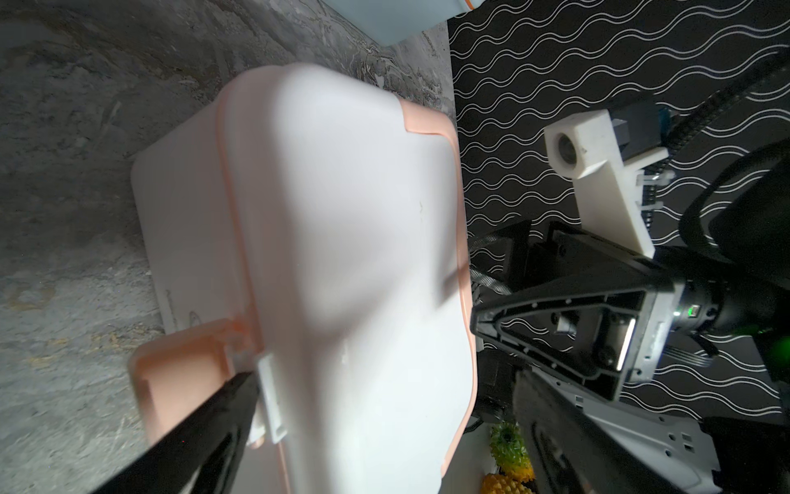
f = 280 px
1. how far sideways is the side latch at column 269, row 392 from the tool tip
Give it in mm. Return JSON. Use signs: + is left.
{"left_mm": 42}
